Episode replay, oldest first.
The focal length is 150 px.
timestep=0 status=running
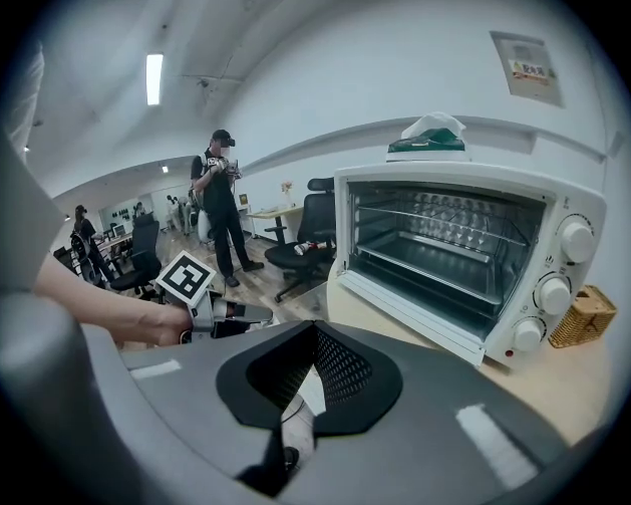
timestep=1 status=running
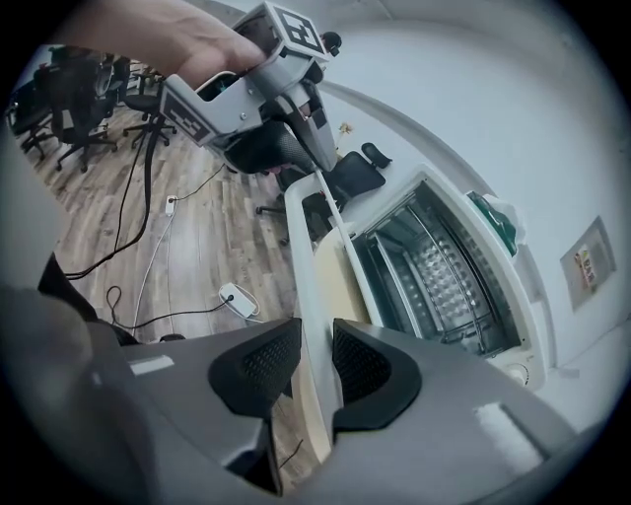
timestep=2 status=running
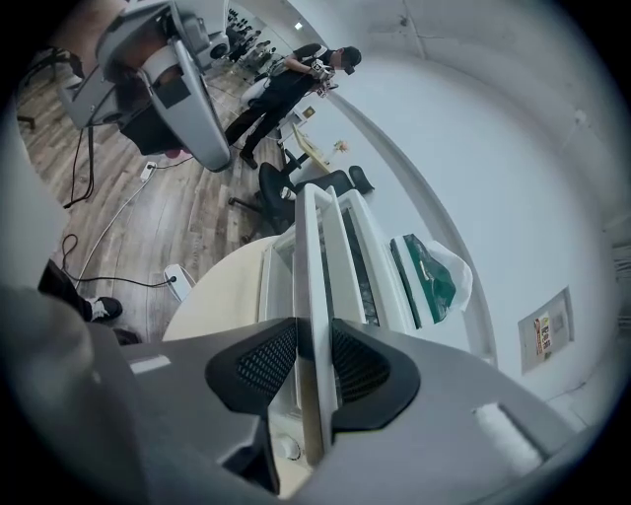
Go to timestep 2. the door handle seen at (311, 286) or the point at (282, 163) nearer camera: the door handle seen at (311, 286)
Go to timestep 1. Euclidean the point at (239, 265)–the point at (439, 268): 1045 millimeters
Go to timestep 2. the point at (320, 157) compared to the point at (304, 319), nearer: the point at (304, 319)
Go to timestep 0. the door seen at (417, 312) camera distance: 231 millimeters
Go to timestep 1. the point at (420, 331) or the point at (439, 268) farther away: the point at (439, 268)
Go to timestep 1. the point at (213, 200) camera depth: 1064 millimeters
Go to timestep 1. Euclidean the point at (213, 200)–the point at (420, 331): 1457 millimeters
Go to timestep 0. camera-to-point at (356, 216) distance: 330 millimeters
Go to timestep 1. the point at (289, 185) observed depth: 1023 millimeters
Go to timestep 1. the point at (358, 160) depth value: 1345 millimeters
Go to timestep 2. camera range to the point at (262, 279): 312 millimeters
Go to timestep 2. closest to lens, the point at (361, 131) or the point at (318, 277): the point at (318, 277)
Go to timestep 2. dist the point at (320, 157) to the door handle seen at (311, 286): 1781 millimeters
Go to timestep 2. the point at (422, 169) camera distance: 979 millimeters
